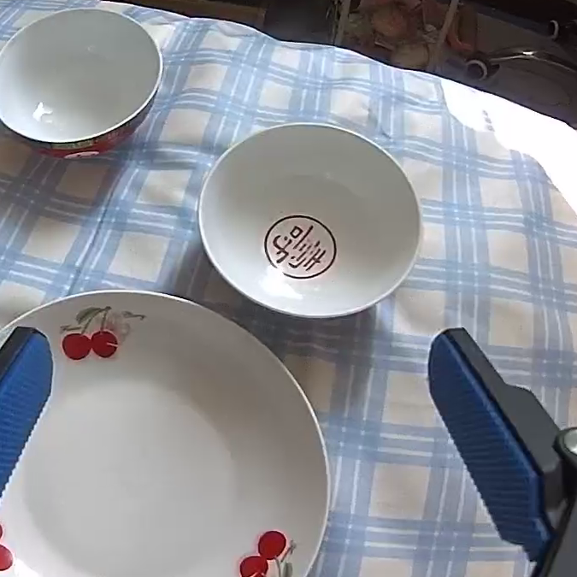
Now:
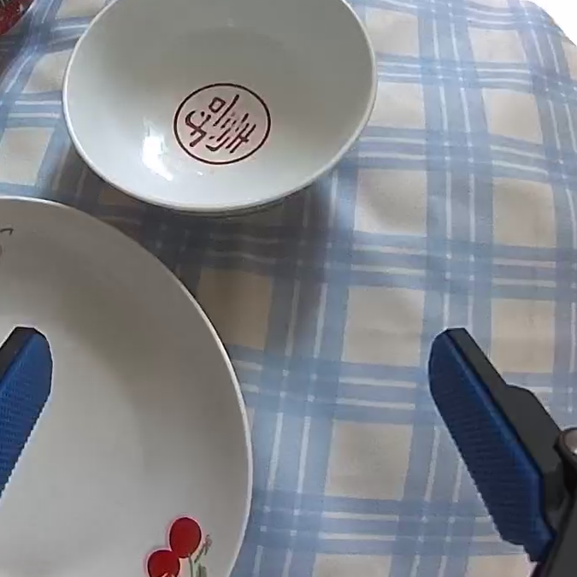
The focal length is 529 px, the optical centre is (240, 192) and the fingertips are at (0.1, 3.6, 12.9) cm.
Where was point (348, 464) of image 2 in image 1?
[385, 494]
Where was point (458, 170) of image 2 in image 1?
[467, 291]
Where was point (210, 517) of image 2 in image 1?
[294, 531]
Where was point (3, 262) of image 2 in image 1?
[131, 339]
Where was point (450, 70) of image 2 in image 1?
[464, 213]
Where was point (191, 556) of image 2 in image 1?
[278, 558]
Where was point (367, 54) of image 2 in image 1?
[416, 212]
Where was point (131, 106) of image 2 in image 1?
[234, 228]
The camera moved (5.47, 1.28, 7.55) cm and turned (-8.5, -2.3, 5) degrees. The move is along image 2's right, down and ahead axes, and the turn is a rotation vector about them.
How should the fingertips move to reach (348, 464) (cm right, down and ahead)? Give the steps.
In image 1: (385, 494)
Lens distortion: too large to triangulate
Depth by eye: about 16.6 cm
Right of the camera: about 3.8 cm
Down from the camera: about 9.6 cm
From the fingertips = (right, down, depth) - fingertips = (3.8, 9.6, 16.6) - (0.1, 3.6, 12.9) = (3.7, 6.0, 3.7) cm
Between the fingers? no
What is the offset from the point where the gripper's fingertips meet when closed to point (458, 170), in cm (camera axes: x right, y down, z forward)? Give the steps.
In image 1: (467, 291)
Lens distortion: too large to triangulate
Depth by eye: about 20.8 cm
Right of the camera: about 9.1 cm
Down from the camera: about -0.9 cm
From the fingertips = (right, down, depth) - fingertips = (9.1, -0.9, 20.8) - (0.1, 3.6, 12.9) = (9.0, -4.5, 7.9) cm
Between the fingers? no
